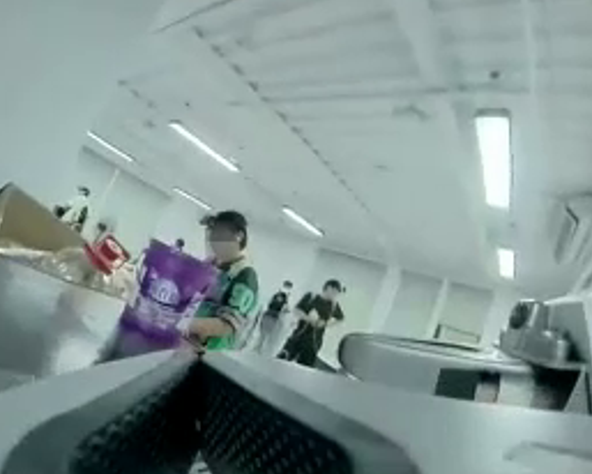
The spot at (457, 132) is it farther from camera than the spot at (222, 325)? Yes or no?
yes
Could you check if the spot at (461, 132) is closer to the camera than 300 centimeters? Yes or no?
yes
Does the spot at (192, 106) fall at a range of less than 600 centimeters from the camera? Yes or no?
yes
